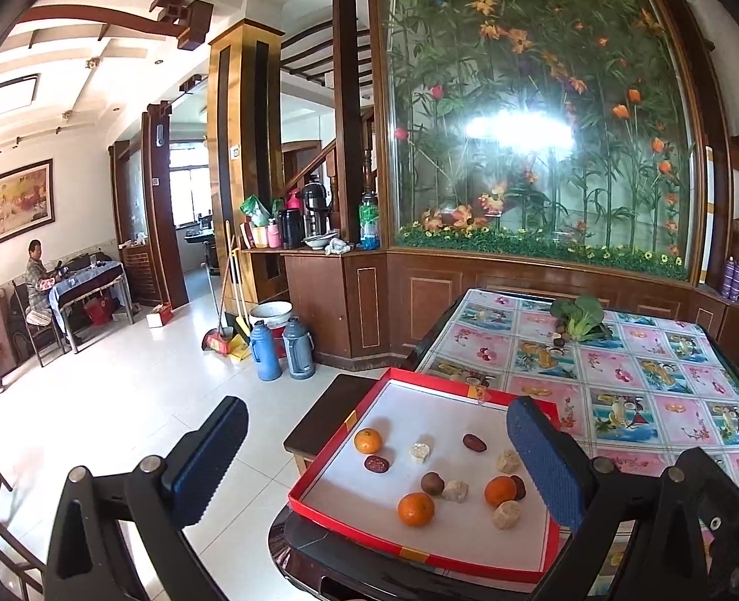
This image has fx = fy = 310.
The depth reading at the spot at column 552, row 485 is 7 cm.
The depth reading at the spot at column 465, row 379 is 47 cm.
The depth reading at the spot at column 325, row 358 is 184 cm.
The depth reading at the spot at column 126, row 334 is 238 cm.
